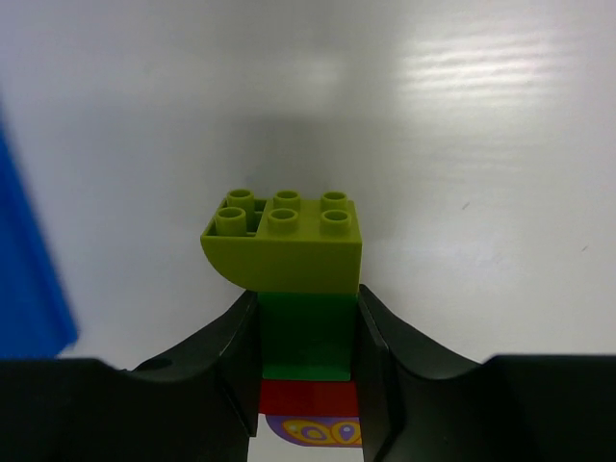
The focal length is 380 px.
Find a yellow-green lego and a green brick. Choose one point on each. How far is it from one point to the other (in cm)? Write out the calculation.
Yellow-green lego: pixel (285, 243), depth ≈ 10.8 cm
Green brick: pixel (306, 327), depth ≈ 12.5 cm
Gap in the image plane ≈ 2.9 cm
Depth gap = 12.5 - 10.8 = 1.7 cm
Distance = √(gap in the image plane² + depth gap²) = √(2.9² + 1.7²) = 3.4 cm
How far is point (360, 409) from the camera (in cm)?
11.7
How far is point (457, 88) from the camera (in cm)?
13.8
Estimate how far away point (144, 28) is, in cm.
13.9
